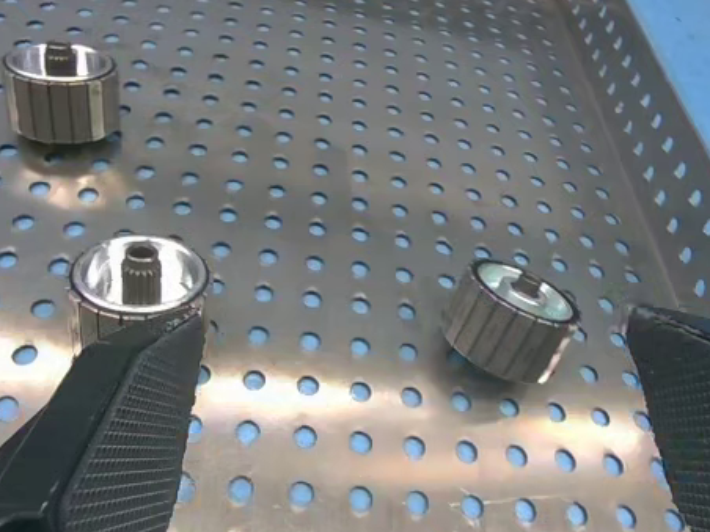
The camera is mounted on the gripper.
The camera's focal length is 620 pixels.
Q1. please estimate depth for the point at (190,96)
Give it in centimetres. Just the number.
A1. 24.6

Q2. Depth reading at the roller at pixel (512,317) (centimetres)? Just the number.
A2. 17.0

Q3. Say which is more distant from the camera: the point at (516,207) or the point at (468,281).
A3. point at (516,207)

